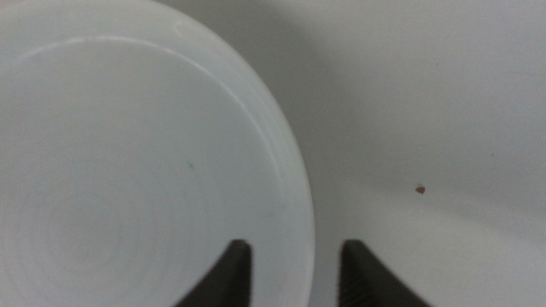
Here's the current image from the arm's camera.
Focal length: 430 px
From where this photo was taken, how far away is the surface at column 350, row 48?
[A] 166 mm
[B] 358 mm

A

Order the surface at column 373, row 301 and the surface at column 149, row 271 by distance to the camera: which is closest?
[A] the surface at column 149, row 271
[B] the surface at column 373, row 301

B

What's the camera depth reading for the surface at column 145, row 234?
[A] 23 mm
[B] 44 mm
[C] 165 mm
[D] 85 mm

C

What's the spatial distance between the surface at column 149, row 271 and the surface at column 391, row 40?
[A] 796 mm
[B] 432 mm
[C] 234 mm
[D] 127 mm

D

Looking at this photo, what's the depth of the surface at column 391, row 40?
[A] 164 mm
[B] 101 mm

A

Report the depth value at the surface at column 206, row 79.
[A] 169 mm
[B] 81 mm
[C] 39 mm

A

